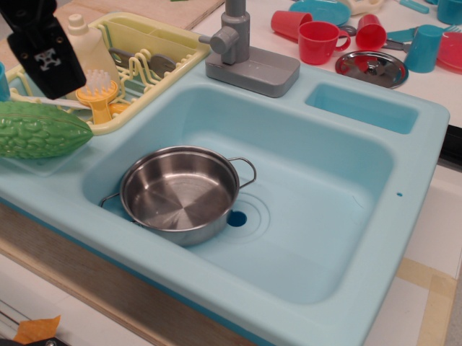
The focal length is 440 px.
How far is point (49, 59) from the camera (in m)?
0.234
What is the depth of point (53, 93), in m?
0.269
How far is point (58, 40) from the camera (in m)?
0.238
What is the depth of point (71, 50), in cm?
24.6
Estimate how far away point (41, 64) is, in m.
0.234
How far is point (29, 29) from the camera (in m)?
0.220
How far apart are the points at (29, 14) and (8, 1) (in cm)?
2.1
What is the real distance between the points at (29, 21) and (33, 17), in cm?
0.3
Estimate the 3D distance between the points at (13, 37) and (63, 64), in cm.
3.4
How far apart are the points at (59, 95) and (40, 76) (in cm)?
2.4
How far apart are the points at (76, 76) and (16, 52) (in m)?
0.039
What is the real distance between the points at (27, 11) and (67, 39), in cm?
2.8
